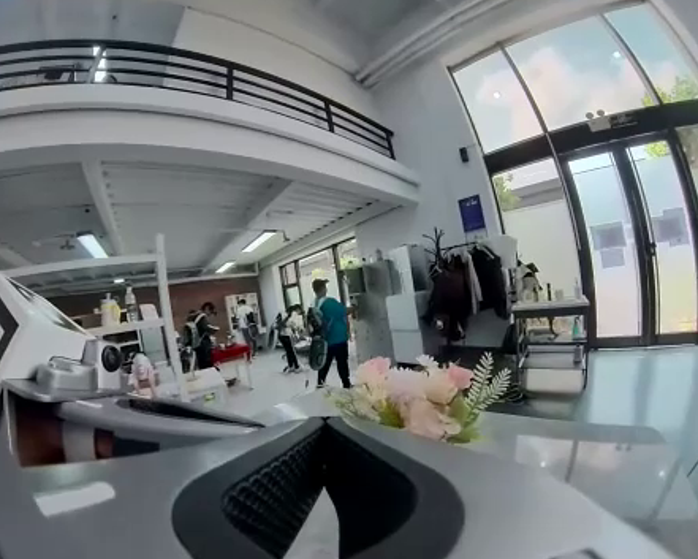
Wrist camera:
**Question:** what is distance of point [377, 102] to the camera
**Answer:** around 385.4 centimeters

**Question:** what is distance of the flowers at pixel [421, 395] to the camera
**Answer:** around 25.4 centimeters

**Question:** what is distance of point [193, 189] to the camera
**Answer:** around 240.2 centimeters

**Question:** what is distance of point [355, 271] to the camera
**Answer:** around 375.0 centimeters

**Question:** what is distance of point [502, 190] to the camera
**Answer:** around 292.6 centimeters

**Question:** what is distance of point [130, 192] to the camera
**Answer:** around 197.8 centimeters

